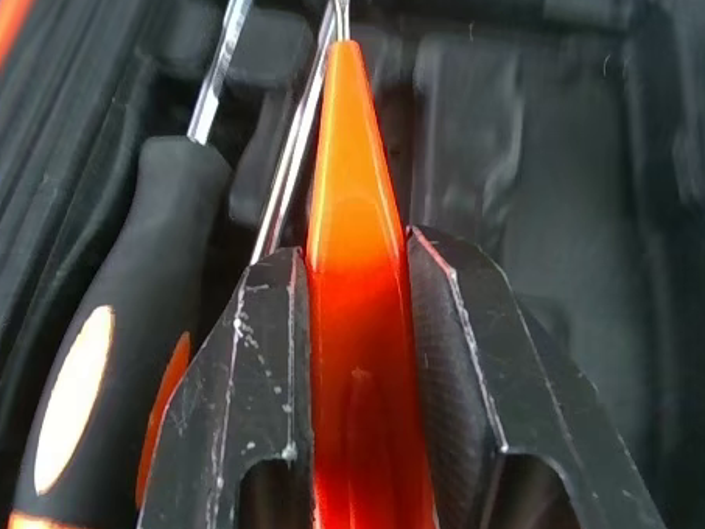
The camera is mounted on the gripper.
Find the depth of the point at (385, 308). 0.089 m
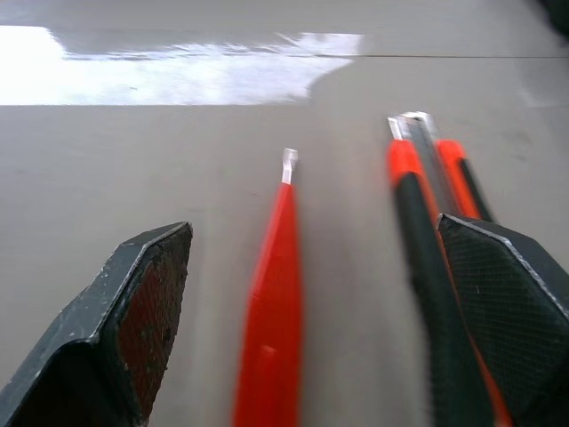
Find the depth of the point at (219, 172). 0.139 m
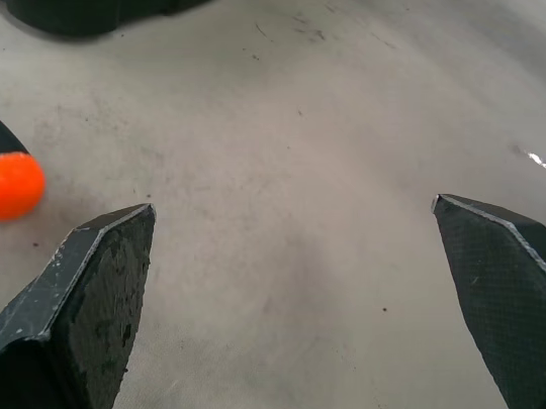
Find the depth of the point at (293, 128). 0.176 m
